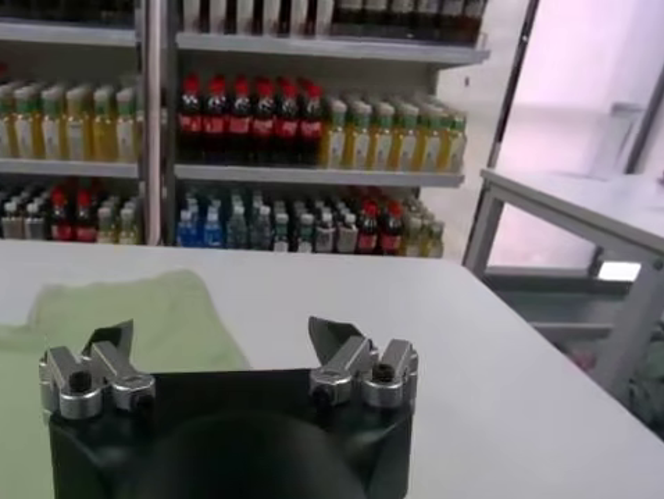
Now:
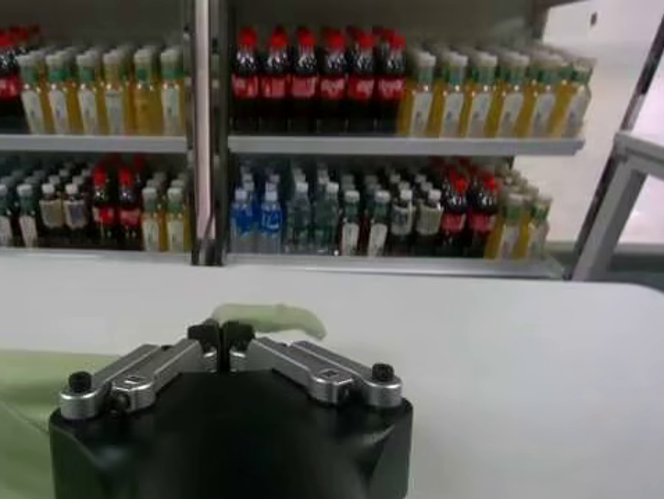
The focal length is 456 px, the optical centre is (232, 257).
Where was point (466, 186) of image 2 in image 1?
[376, 211]
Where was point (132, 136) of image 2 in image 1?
[89, 162]
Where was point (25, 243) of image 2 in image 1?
out of view
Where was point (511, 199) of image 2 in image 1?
[413, 222]
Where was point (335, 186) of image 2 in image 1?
[267, 209]
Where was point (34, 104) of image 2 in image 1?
[1, 132]
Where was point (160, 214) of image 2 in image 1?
[114, 233]
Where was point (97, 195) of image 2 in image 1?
[57, 213]
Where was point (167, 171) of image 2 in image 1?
[120, 195]
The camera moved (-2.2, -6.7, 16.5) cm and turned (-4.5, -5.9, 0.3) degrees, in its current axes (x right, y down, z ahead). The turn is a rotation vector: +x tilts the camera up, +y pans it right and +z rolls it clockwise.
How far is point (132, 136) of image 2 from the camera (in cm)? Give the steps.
Match in image 1: (89, 162)
Lens distortion: small
With the camera's turn undone = (89, 162) rotated by (4.5, 5.9, -0.3) degrees = (136, 128)
Shift in y = 128 - 136 = -8 px, too small to triangulate
Depth ≈ 116.2 cm
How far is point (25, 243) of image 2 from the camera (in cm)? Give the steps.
Match in image 1: out of view, so can't triangulate
Depth ≈ 133.7 cm
